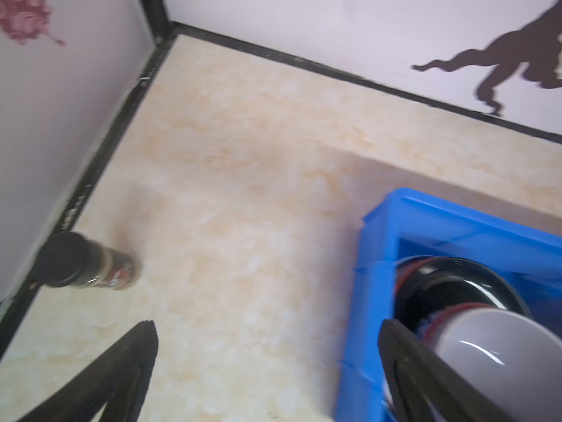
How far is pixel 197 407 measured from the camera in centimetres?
24.9

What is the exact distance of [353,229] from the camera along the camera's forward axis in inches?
13.20

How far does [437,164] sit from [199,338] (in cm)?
41.6

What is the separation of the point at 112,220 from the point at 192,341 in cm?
17.3

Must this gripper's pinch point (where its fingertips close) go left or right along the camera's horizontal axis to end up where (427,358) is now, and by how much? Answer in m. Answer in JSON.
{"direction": "right", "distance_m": 0.052}

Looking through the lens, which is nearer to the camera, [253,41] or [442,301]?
[442,301]

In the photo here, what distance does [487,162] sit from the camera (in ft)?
1.337

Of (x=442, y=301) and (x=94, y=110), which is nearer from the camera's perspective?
(x=442, y=301)

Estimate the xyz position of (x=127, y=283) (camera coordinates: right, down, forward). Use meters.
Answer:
(-0.173, 0.076, 0.256)

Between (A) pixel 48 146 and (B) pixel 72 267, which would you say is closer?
(B) pixel 72 267

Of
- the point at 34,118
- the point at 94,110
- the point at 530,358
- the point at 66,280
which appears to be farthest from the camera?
the point at 94,110

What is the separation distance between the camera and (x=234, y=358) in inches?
10.53

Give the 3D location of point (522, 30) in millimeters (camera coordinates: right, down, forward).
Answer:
(347, -244, 358)

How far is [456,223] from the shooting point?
26.9cm

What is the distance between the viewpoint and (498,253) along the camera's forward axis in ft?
1.011

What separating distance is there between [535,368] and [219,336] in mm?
285

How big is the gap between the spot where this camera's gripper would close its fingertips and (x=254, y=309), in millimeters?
202

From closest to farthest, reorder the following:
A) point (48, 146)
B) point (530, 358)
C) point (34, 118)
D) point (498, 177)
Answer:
point (530, 358), point (34, 118), point (48, 146), point (498, 177)

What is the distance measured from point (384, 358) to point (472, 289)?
0.246 m

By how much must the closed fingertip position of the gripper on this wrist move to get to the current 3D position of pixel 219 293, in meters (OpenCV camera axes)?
(-0.068, 0.045, 0.189)

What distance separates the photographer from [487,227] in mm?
262

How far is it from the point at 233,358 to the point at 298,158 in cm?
25.9

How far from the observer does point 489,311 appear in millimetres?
218

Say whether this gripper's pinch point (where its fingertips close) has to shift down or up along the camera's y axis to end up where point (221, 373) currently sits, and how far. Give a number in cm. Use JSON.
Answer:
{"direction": "down", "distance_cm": 11.9}

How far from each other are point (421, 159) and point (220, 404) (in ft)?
1.364

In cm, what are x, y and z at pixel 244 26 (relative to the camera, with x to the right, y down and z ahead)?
(-6.6, -30.6, 40.5)

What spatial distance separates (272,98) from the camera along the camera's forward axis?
0.383 m
